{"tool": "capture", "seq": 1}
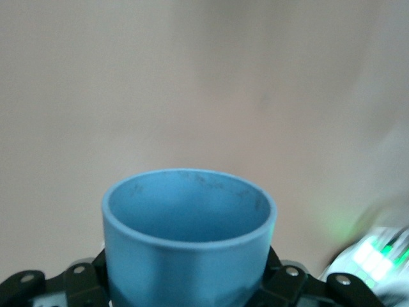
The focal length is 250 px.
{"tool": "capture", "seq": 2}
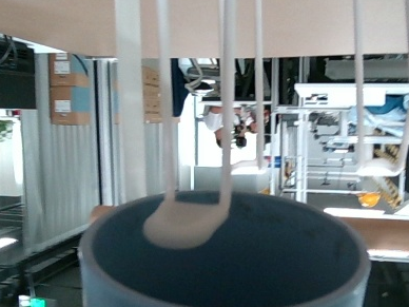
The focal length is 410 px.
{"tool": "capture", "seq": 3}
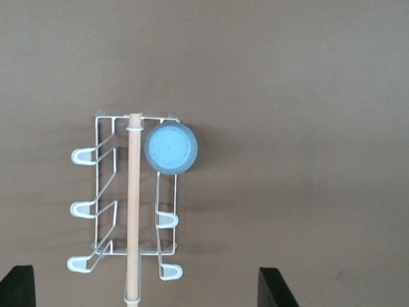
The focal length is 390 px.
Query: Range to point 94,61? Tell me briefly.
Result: Roughly 59.5 cm from the viewpoint.
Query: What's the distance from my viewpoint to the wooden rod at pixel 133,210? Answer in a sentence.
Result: I'd estimate 45.9 cm.
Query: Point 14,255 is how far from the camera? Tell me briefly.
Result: 61.9 cm.
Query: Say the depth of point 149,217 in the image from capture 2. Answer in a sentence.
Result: I'd say 13.2 cm.
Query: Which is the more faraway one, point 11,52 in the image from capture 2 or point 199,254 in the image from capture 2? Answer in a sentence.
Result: It's point 11,52 in the image from capture 2.
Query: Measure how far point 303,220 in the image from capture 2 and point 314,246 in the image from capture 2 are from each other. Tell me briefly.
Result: Roughly 0.9 cm in a straight line.
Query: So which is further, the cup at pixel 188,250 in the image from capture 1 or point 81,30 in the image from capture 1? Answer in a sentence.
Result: Point 81,30 in the image from capture 1 is farther.
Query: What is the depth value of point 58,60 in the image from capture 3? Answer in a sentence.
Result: I'd estimate 58.7 cm.
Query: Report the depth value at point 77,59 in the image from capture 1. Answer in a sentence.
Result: The depth is 38.5 cm.
